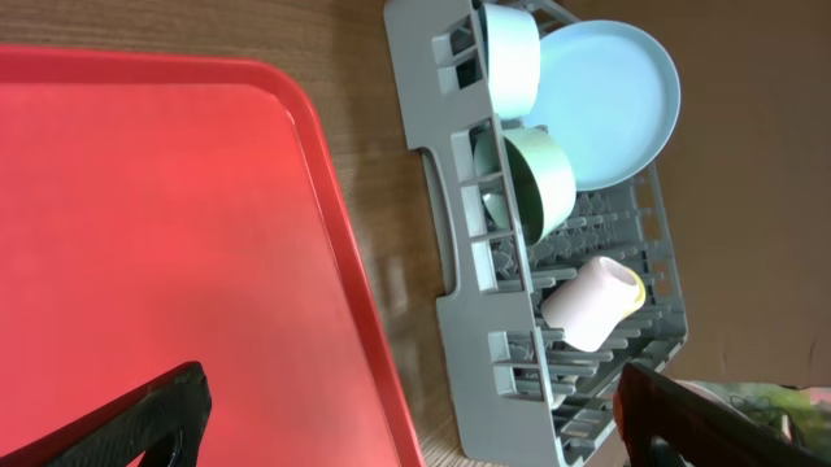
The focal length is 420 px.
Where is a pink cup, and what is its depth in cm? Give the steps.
Position in the image: (587, 305)
Opposite edges: (572, 278), (617, 325)
Size in pixels = sqrt((617 - 572)^2 + (325 - 278)^2) = 65 px
Physical size: about 6.5 cm
Depth = focal length * physical size / size in pixels = 420 * 6.5 / 65 = 42.0 cm
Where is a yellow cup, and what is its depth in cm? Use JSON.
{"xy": [640, 297], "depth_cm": 44.5}
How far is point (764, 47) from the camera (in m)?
0.630
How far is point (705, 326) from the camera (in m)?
0.742
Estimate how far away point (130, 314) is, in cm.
23.9
